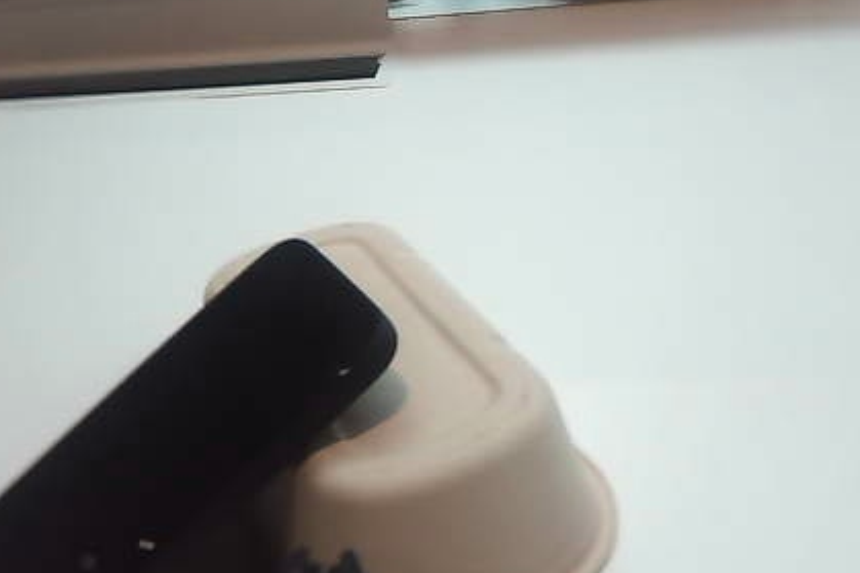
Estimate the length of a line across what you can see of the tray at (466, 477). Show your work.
Real size ≈ 8.8 cm
Edge pixels: (298, 545), (513, 348)
Size in the image = √((513 − 298)² + (545 − 348)²) = 292 px
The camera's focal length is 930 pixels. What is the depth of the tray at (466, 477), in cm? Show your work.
Distance = focal length × real size / size in the image = 930 × 8.8 / 292 = 28.0 cm
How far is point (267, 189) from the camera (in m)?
0.540
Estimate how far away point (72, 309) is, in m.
0.449
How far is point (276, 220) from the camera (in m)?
0.505
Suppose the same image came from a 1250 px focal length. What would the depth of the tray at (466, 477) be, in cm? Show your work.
Distance = focal length × real size / size in the image = 1250 × 8.8 / 292 = 37.7 cm
